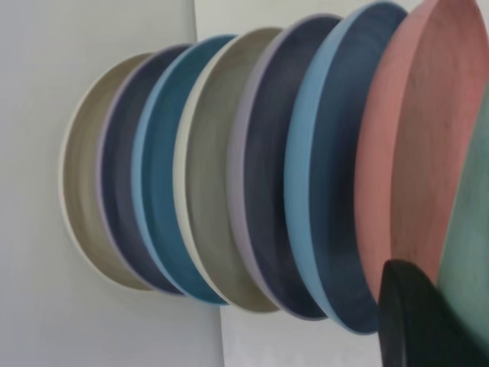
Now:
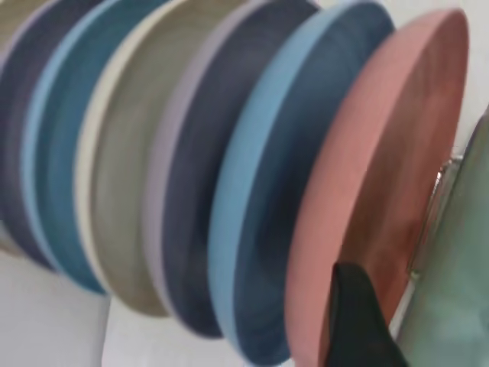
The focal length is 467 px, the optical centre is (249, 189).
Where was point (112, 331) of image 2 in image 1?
[227, 332]
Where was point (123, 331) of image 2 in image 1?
[236, 330]
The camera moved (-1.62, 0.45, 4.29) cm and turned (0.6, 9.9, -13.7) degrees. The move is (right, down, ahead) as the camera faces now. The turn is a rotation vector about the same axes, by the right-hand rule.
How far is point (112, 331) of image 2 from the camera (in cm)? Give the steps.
Same point in image 1: (227, 332)
Lens distortion: small
Corrected for the turn = (227, 332) rotated by (-0.6, -9.9, 13.7) degrees = (110, 322)
Disparity in y = 322 − 331 = -9 px, too small to triangulate
Estimated depth ≈ 44.3 cm
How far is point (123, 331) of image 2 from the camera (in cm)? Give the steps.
Same point in image 1: (236, 330)
Lens distortion: small
Corrected for the turn = (236, 330) rotated by (-0.6, -9.9, 13.7) degrees = (120, 322)
Disparity in y = 322 − 331 = -9 px, too small to triangulate
Estimated depth ≈ 43.8 cm
